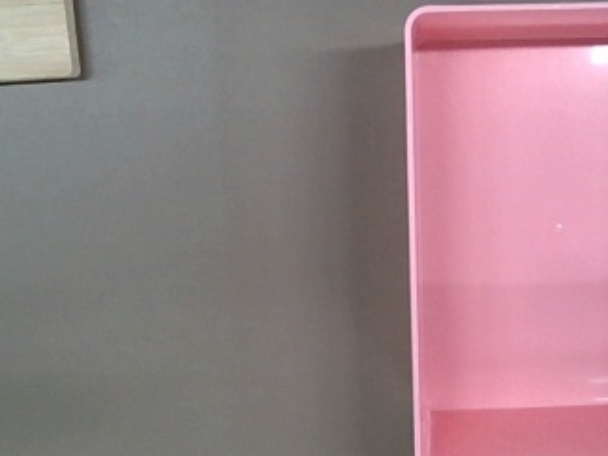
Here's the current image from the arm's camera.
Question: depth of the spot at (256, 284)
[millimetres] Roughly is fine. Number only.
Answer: 594

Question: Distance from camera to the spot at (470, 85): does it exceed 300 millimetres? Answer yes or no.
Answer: yes

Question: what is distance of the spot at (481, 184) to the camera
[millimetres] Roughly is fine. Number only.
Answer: 561

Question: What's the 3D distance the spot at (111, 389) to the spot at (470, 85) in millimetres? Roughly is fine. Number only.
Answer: 381

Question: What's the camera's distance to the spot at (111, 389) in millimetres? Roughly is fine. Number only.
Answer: 620

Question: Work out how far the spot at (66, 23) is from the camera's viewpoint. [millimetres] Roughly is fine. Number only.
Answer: 563

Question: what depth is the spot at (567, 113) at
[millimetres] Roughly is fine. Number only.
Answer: 546

